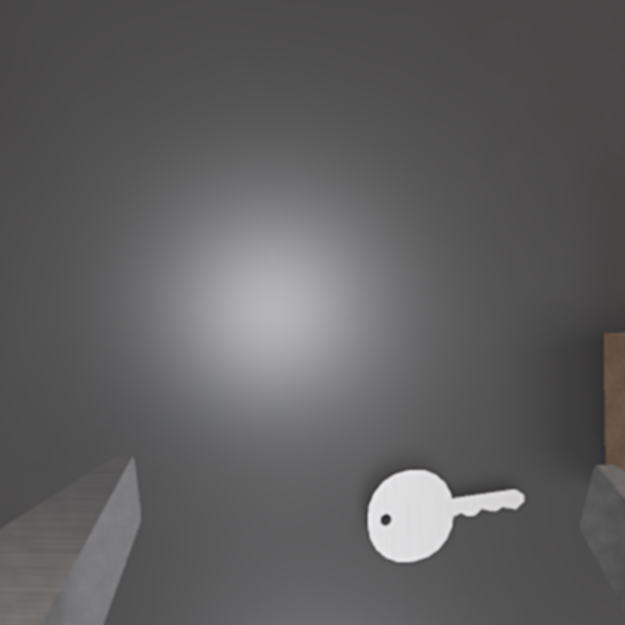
wrist frame vert delta from the gripper axis to the key at <421, 511>: 5 centimeters down
tip-to-spot at <605, 261> offset: 9 centimeters right / 2 centimeters up / 10 centimeters forward
the key at <421, 511> left/right of gripper: Right
distance from fingertips to the spot at <569, 382>: 11 centimeters
gripper approach distance the key at <421, 511>: 5 centimeters
